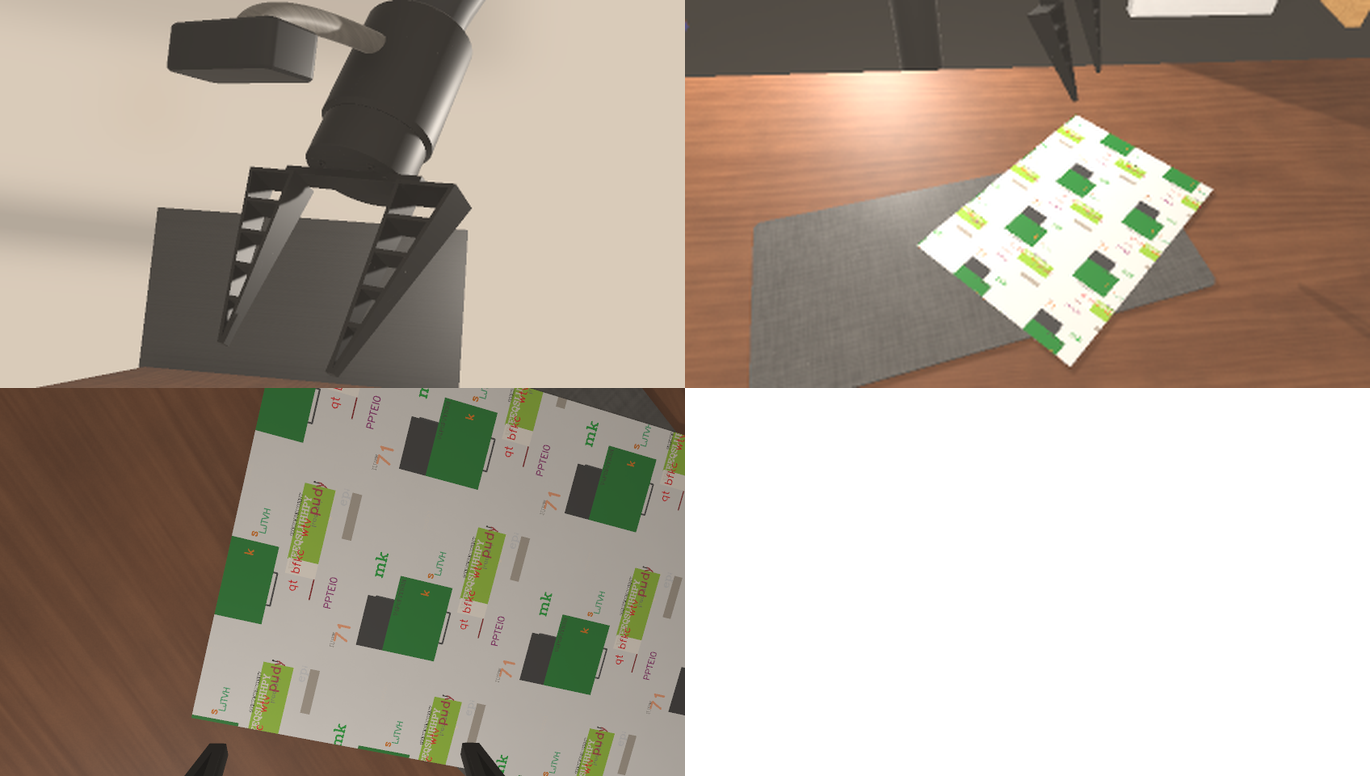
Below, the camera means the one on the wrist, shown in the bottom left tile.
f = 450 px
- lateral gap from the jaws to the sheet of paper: 6 cm right
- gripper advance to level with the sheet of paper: 12 cm
